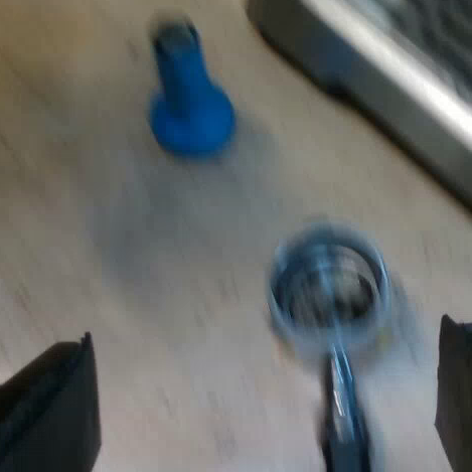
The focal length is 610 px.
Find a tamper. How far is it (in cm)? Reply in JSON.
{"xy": [189, 100], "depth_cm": 34.1}
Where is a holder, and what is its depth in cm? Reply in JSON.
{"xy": [328, 286], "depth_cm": 30.8}
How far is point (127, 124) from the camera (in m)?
0.38
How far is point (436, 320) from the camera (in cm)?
32.4
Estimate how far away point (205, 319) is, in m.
0.33
